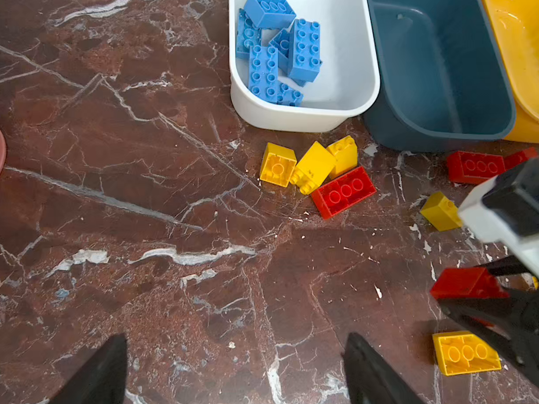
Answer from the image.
- Along the approach direction, how far must the gripper still advance to reach the dark teal-blue tub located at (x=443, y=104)? Answer in metres.
- around 0.343 m
- Left or right: where is the yellow brick located at (x=279, y=158) relative to the jaws?
- right
- How much more forward travel do the fingers need to be level with the yellow brick located at (x=279, y=158)? Answer in metres.
- around 0.232 m
